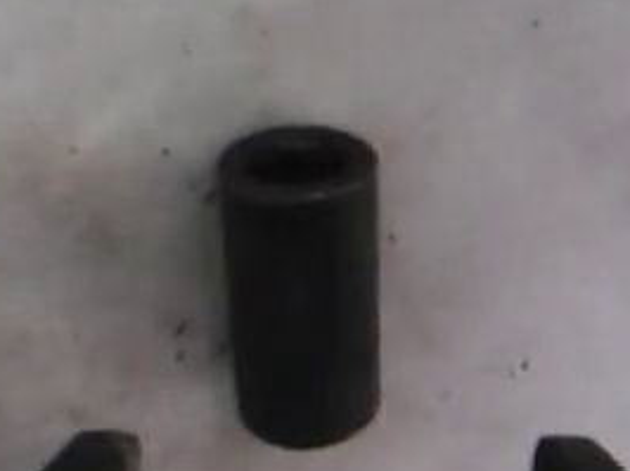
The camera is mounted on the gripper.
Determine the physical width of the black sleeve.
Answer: 1.9 centimeters.
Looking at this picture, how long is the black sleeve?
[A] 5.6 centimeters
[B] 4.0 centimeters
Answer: B
